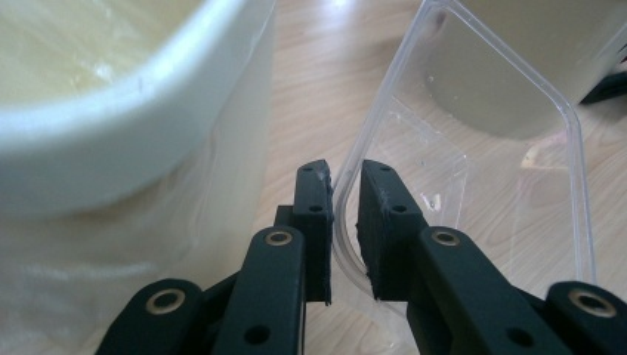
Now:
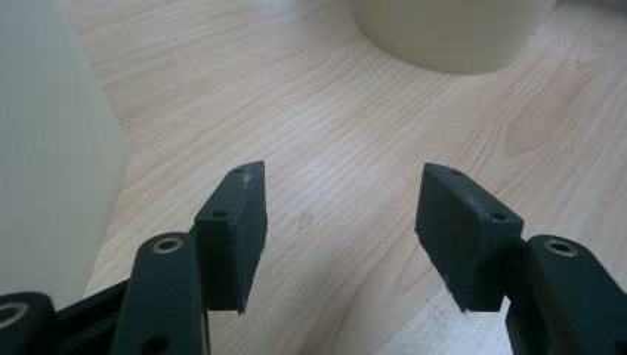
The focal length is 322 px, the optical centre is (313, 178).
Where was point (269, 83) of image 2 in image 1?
[360, 125]
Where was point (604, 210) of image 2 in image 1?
[597, 258]
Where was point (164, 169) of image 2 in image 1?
[290, 177]
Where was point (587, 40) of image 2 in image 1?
[612, 123]
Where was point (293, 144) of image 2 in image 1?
hidden
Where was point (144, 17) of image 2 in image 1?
[267, 57]
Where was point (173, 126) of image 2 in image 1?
[294, 147]
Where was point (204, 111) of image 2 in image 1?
[314, 139]
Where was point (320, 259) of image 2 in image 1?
hidden
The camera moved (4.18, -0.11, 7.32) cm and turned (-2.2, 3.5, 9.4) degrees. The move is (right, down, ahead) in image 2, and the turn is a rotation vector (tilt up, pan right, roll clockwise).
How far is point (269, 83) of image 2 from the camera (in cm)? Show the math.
In image 1: (360, 125)
Lens distortion: small
With the camera's turn undone = (360, 125) rotated by (2.2, -3.5, -9.4) degrees = (330, 107)
Parallax in x = 330 - 269 = 61 px
Pixels from centre = 330 - 313 = 17 px
Depth = (focal length × move right - pixels from centre × move ahead) / parallax = (322 × 4.18 - 17 × 7.32) / 61 = (1345.96 - 124.44) / 61 = 1221.52 / 61 = 20.0 cm
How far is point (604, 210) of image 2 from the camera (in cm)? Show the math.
In image 1: (597, 258)
Lens distortion: small
With the camera's turn undone = (597, 258) rotated by (2.2, -3.5, -9.4) degrees = (570, 198)
Parallax in x = 570 - 604 = -34 px
Pixels from centre = 570 - 313 = 257 px
Depth = (focal length × move right - pixels from centre × move ahead) / parallax = (322 × 4.18 - 257 × 7.32) / (-34) = (1345.96 - 1881.24) / (-34) = -535.28 / (-34) = 15.7 cm
